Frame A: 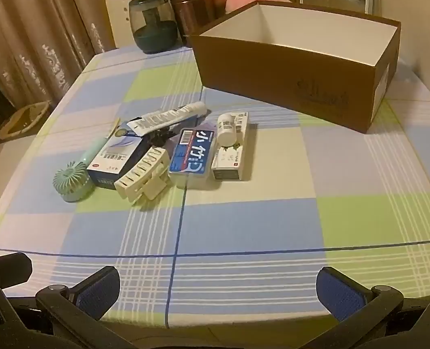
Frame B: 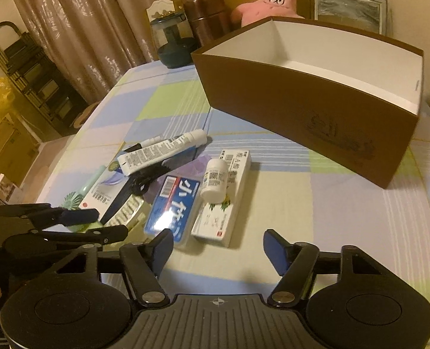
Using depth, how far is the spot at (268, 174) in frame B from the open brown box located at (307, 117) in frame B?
9.0 centimetres

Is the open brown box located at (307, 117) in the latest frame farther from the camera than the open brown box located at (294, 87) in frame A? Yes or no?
no

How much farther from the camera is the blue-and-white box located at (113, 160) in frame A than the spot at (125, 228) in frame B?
20.8 centimetres

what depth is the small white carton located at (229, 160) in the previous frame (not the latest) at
40.4 centimetres

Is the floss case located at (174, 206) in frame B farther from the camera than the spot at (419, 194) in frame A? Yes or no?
no

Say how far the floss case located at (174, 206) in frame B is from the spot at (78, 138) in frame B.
43.2 centimetres

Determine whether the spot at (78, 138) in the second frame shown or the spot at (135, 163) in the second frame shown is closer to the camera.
the spot at (135, 163) in the second frame shown

